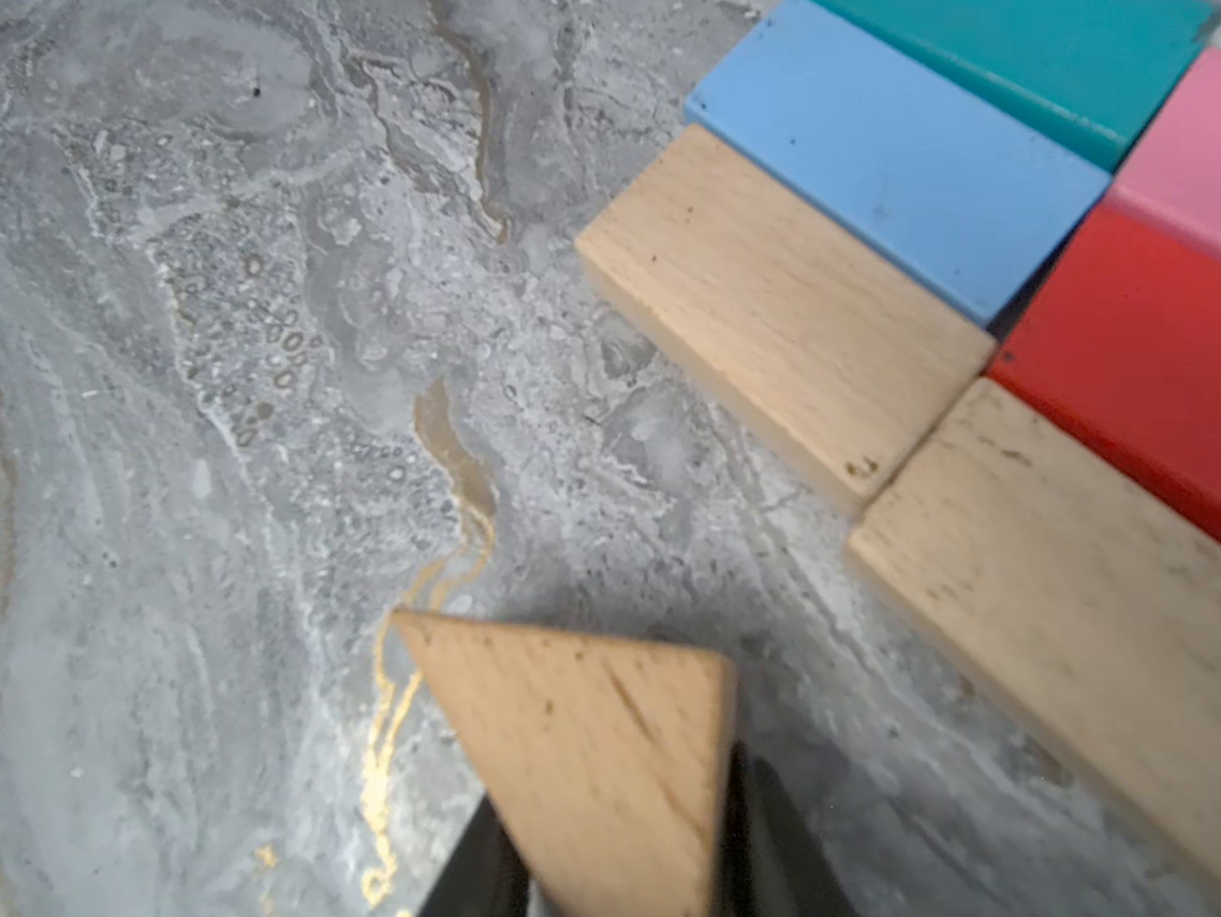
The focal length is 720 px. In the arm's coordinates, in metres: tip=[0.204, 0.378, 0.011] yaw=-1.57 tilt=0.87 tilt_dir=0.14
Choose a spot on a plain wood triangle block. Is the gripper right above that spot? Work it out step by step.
Plain wood triangle block: at (608, 772)
Where the gripper would land: (642, 808)
Offset right in the picture ≈ 0.000 m
Offset up in the picture ≈ 0.005 m
Picture right, in the arm's axes = (cos(yaw), sin(yaw)) = (cos(-1.57), sin(-1.57)) = (0.001, -1.000)
Picture up, in the arm's axes = (-sin(yaw), cos(yaw)) = (1.000, 0.001)
Move = offset right * picture right + offset up * picture up = 0.000 * (0.001, -1.000) + 0.005 * (1.000, 0.001) = (0.005, 0.000) m
Target = tip + move = (0.204, 0.378) + (0.005, 0.000) = (0.209, 0.378) m
Length of the move = sqrt(0.005^2 + 0.000^2) = 0.005 m
Lined up (within 0.02 m)? 0.005 < 0.02, so yes
